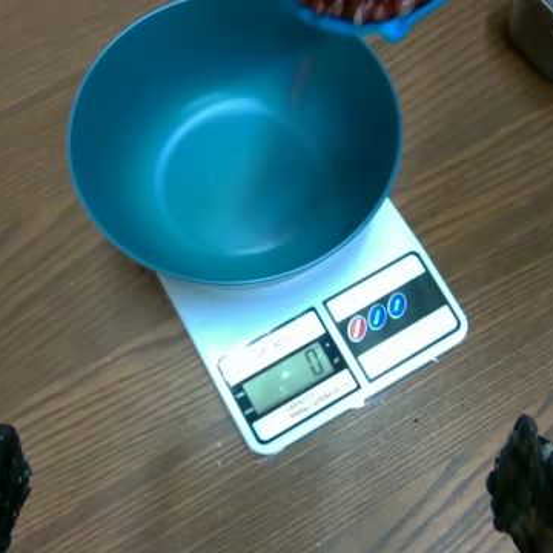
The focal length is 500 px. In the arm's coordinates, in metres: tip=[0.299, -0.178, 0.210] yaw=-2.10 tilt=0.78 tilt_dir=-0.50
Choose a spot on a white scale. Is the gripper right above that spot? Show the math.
White scale: at (314, 338)
Spot straight below the gripper: (273, 446)
Offset right in the picture ≈ 0.024 m
Offset up in the picture ≈ 0.063 m
Picture right, in the arm's axes = (cos(yaw), sin(yaw)) = (cos(-2.10), sin(-2.10)) = (-0.505, -0.863)
Picture up, in the arm's axes = (-sin(yaw), cos(yaw)) = (0.863, -0.505)
Move = offset right * picture right + offset up * picture up = 0.024 * (-0.505, -0.863) + 0.063 * (0.863, -0.505) = (0.042, -0.053) m
Goal = tip + move = (0.299, -0.178) + (0.042, -0.053) = (0.341, -0.231) m
Distance to move = sqrt(0.042^2 + (-0.053)^2) = 0.068 m
Lined up (within 0.02 m)? 0.068 >= 0.02, so no
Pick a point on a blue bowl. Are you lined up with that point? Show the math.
Blue bowl: at (238, 132)
Spot straight below the gripper: (273, 446)
Offset right in the picture ≈ -0.024 m
Offset up in the picture ≈ 0.189 m
Picture right, in the arm's axes = (cos(yaw), sin(yaw)) = (cos(-2.10), sin(-2.10)) = (-0.505, -0.863)
Picture up, in the arm's axes = (-sin(yaw), cos(yaw)) = (0.863, -0.505)
Move = offset right * picture right + offset up * picture up = -0.024 * (-0.505, -0.863) + 0.189 * (0.863, -0.505) = (0.175, -0.075) m
Goal = tip + move = (0.299, -0.178) + (0.175, -0.075) = (0.474, -0.253) m
Distance to move = sqrt(0.175^2 + (-0.075)^2) = 0.190 m
Lined up (within 0.02 m)? 0.190 >= 0.02, so no
